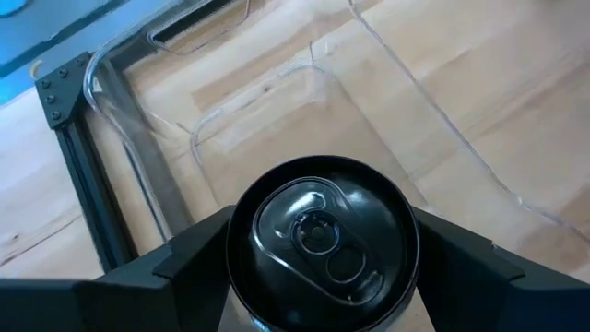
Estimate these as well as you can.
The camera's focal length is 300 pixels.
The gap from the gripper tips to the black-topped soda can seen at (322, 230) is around 0.024 meters.
